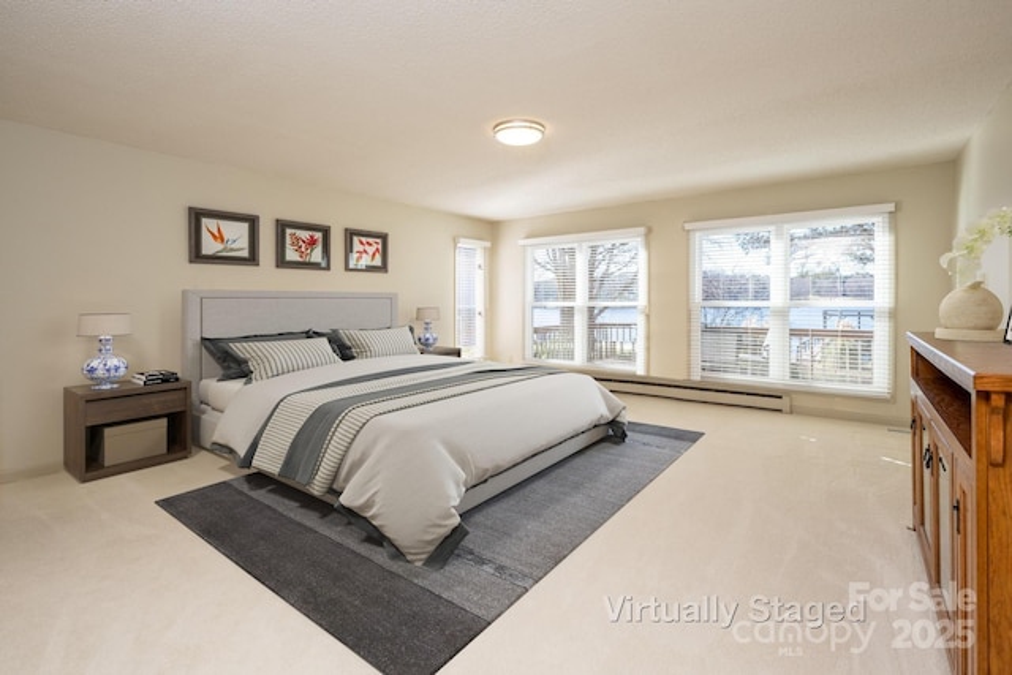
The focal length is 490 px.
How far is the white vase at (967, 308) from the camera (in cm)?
210.2
